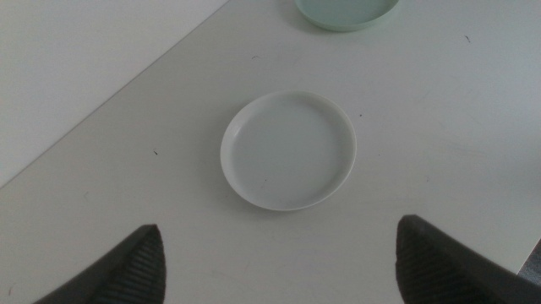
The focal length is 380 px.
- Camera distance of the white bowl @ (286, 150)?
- About 55.0cm.
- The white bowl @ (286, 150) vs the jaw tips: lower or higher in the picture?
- Higher.
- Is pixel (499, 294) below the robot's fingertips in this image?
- Yes.
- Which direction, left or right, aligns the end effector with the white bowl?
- Right!
